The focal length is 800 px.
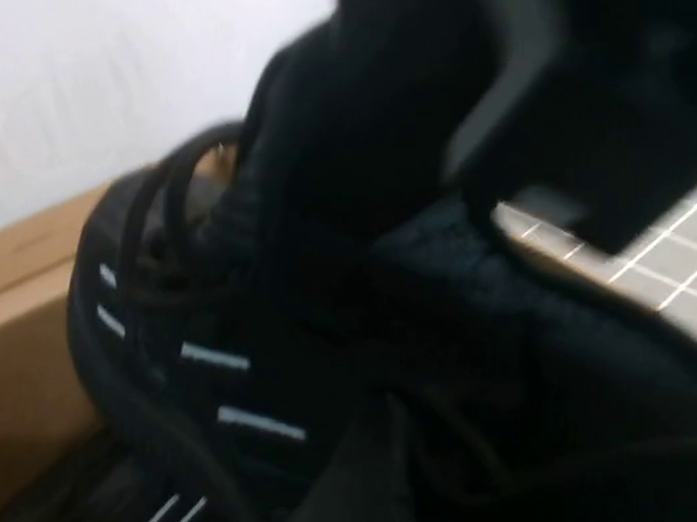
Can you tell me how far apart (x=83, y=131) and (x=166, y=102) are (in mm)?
75

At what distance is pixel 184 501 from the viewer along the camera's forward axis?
1.202 feet

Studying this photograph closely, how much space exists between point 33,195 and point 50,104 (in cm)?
7.0

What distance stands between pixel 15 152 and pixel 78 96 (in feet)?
0.20

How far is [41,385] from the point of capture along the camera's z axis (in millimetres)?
391

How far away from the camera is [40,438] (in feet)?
1.32

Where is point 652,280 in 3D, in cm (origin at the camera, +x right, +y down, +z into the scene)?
(19.3, 1.2, 51.3)

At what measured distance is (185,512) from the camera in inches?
14.37

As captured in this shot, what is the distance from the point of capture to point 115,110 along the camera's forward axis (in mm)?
623

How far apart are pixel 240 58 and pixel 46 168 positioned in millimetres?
191

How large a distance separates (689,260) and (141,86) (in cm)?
41.9

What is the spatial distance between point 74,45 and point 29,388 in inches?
11.46

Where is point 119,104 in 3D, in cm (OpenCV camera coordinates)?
(-17.6, -12.0, 62.5)

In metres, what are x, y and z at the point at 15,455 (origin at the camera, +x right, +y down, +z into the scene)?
(-0.166, 0.097, 0.398)

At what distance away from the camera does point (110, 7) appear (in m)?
0.59

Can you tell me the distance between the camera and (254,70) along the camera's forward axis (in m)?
0.71

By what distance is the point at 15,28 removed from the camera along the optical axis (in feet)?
1.79

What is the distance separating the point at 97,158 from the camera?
62.8 cm
